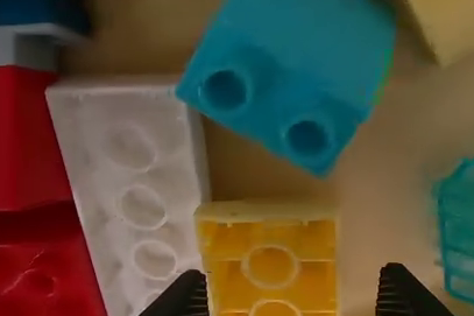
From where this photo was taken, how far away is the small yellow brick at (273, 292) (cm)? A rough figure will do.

11 cm.

